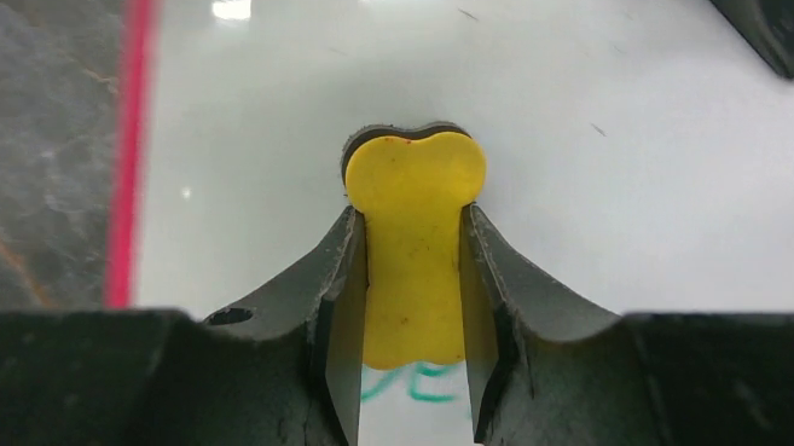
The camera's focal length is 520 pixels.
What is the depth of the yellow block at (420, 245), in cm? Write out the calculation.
Real span ~ 6.2 cm
Opposite edges: (412, 141), (430, 361)
Apparent span = sqrt((430 - 412)**2 + (361 - 141)**2) = 221 px
Distance = focal length * real span / apparent span = 520 * 6.2 / 221 = 14.6 cm
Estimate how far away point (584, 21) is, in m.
0.165
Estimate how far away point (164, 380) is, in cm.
3.2
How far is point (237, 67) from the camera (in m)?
0.144
